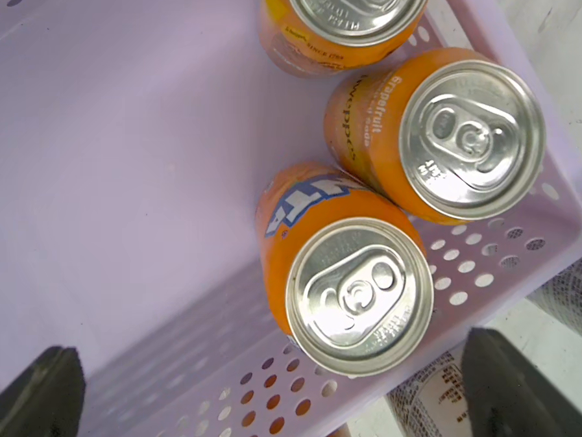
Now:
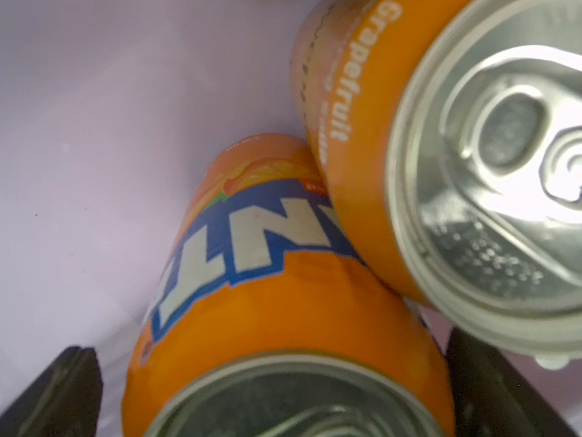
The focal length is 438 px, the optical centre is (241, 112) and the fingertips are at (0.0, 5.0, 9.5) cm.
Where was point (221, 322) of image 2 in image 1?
[318, 209]
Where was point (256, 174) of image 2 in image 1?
[315, 172]
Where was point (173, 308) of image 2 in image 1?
[296, 214]
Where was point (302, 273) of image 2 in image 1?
[357, 194]
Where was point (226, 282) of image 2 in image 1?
[323, 199]
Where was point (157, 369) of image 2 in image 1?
[293, 236]
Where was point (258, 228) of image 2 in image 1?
[324, 184]
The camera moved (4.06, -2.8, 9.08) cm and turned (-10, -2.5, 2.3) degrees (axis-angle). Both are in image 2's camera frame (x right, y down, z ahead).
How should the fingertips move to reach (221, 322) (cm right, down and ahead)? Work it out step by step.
Match in image 1: (318, 209)
Lens distortion: small
With the camera's turn undone = (318, 209) rotated by (10, 2.5, -2.3) degrees = (338, 128)
Parallax in y = 128 - 322 = -194 px
Pixels from centre = 128 - 112 = 16 px
Depth = (focal length · move down - pixels from centre · move ahead) / parallax = (438 · (-2.8) - 16 · 9.08) / (-194) = (-1226.4 - 145.28) / (-194) = -1371.68 / (-194) = 7.1 cm
Right of the camera ≈ -0.3 cm
Down from the camera ≈ 3.2 cm
Offset = (right, down, depth) - fingertips = (-0.3, 3.2, 7.1) - (0.0, 5.0, 9.5) = (-0.3, -1.8, -2.4) cm
Would closing now pinch that exact spot? no
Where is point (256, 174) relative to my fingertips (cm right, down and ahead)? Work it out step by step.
Match in image 1: (315, 172)
Lens distortion: small
With the camera's turn undone = (315, 172) rotated by (10, 2.5, -2.3) degrees = (335, 92)
Parallax in y = 92 - 174 = -82 px
Pixels from centre = 92 - 112 = -20 px
Depth = (focal length · move down - pixels from centre · move ahead) / parallax = (438 · (-2.8) - (-20) · 9.08) / (-82) = (-1226.4 - (-181.6)) / (-82) = -1044.8 / (-82) = 12.7 cm
Right of the camera = (x - centre x) · depth / focal length = (256 - 241) · 12.7 / 438 = 0.4 cm
Down from the camera = (y - centre y) · depth / focal length = (174 - 112) · 12.7 / 438 = 1.8 cm
Offset = (right, down, depth) - fingertips = (0.4, 1.8, 12.7) - (0.0, 5.0, 9.5) = (0.4, -3.2, 3.2) cm
Would closing now pinch that exact spot? no
